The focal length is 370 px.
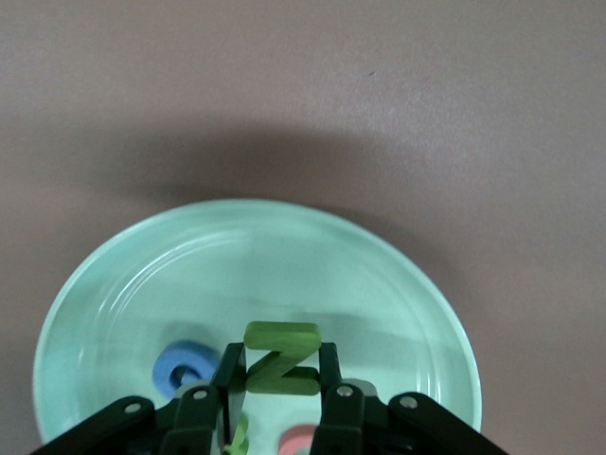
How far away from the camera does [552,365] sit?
172 mm

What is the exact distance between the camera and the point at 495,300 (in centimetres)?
16.7

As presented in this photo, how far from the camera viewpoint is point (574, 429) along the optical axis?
17.9 centimetres

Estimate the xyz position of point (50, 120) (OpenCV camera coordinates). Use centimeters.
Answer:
(-11.3, -4.8, 16.1)

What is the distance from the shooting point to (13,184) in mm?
169

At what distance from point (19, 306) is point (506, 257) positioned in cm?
23.6

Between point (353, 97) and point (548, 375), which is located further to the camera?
point (548, 375)

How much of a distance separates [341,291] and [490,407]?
3.79 inches

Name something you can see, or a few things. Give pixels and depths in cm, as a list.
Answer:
- blue letter [187, 366]: 17.8 cm

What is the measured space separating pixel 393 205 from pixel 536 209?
6.1 cm

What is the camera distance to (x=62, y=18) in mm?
151

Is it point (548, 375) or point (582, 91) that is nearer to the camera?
point (582, 91)

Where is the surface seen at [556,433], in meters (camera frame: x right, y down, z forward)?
(0.125, 0.101, 0.180)

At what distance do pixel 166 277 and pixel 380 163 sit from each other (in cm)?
11.0

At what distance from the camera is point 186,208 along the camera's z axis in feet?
0.46

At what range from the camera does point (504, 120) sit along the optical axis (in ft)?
0.49

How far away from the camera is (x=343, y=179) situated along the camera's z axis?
0.16m
